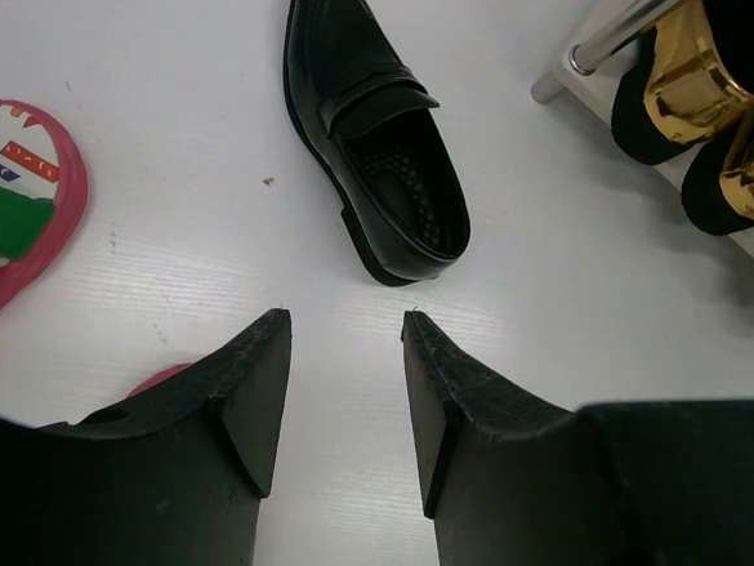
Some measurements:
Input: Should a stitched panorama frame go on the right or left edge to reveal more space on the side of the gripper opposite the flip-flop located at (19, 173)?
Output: right
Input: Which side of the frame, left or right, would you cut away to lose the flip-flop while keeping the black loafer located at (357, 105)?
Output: left
